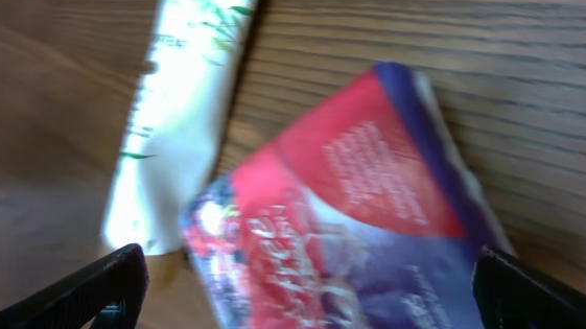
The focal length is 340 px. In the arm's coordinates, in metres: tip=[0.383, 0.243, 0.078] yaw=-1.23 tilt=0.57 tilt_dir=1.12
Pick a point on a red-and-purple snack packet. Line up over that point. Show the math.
Red-and-purple snack packet: pixel (337, 233)
Going straight down, the gripper lands at: (334, 240)
Error right in the image ≈ 0.001 m
Error up in the image ≈ 0.003 m
Image right, in the arm's axes = (cos(yaw), sin(yaw)) = (cos(-1.23), sin(-1.23)) = (0.334, -0.942)
Image up, in the arm's axes = (-sin(yaw), cos(yaw)) = (0.942, 0.334)
Move = error right · image right + error up · image up = 0.001 · (0.334, -0.942) + 0.003 · (0.942, 0.334) = (0.003, 0.000) m
New position = tip + move = (0.383, 0.243) + (0.003, 0.000) = (0.386, 0.243) m
Distance to move = √(0.003² + 0.000²) = 0.003 m
Lined up before moving (within 0.02 m)? 0.003 < 0.02, so yes
